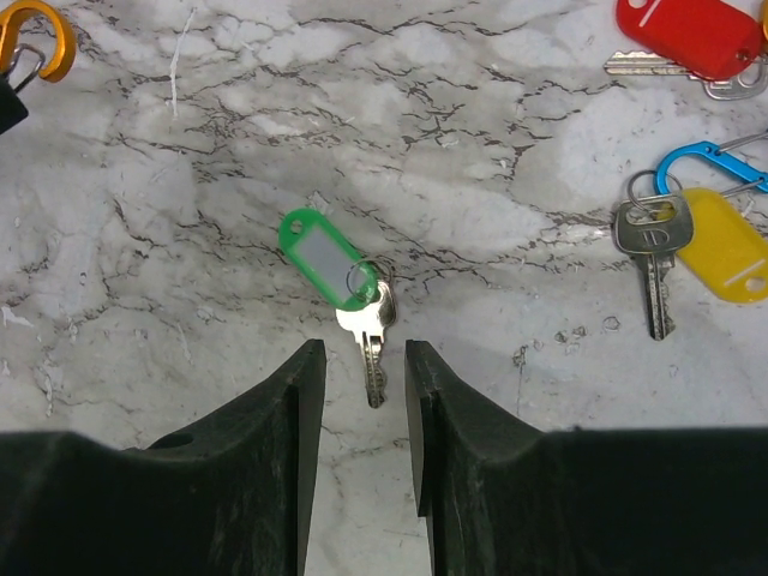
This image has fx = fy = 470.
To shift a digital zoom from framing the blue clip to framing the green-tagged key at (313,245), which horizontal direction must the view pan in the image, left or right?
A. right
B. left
B
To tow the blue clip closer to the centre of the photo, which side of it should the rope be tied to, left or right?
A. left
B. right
A
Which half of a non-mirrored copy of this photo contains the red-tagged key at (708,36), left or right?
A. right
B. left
A
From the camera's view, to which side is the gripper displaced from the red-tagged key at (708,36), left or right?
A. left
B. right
A
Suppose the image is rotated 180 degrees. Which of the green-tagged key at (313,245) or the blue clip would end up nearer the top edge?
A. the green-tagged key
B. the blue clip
A
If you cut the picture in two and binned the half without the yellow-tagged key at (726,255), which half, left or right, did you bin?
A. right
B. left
B
